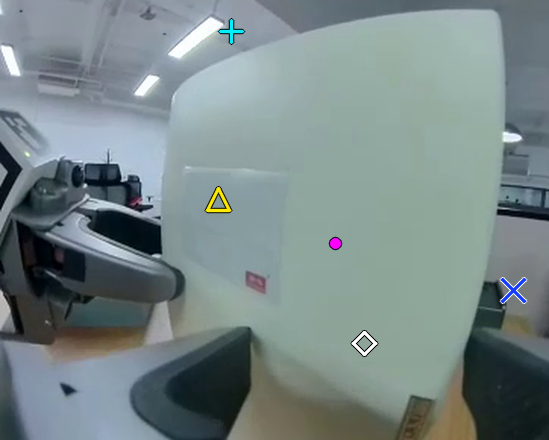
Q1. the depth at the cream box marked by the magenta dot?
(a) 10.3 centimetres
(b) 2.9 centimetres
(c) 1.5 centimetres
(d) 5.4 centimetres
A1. d

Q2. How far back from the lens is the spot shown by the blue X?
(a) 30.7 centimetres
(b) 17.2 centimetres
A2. a

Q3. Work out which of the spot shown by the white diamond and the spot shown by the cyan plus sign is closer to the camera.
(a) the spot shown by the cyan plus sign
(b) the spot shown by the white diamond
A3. b

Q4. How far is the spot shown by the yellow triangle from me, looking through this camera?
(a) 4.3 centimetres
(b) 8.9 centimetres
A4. b

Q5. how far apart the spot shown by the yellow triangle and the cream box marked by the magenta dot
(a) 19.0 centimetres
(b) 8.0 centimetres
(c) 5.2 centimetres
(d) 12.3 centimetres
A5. c

